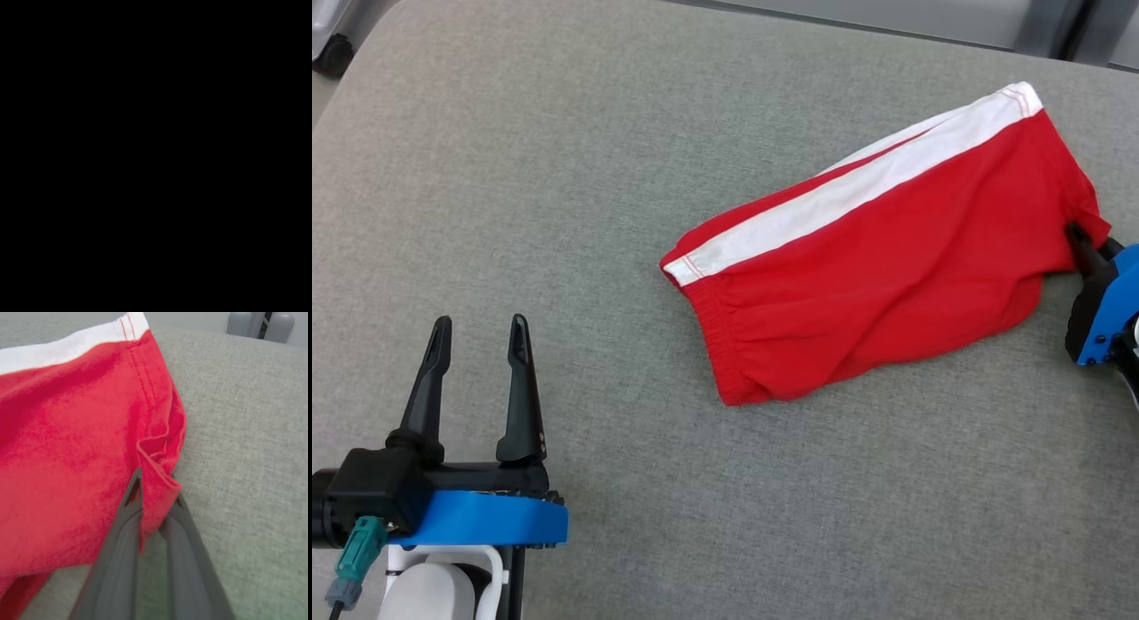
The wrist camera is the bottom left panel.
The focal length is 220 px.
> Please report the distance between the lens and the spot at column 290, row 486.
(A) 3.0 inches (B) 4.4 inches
(B)
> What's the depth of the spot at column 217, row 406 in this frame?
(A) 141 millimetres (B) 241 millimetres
(A)
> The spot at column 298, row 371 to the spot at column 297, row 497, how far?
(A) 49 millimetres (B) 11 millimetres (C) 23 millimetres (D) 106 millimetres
(D)
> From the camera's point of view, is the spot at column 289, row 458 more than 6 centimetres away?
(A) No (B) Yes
(B)
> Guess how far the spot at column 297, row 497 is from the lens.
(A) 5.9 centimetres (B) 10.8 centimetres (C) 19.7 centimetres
(B)
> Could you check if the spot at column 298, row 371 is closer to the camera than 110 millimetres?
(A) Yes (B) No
(B)
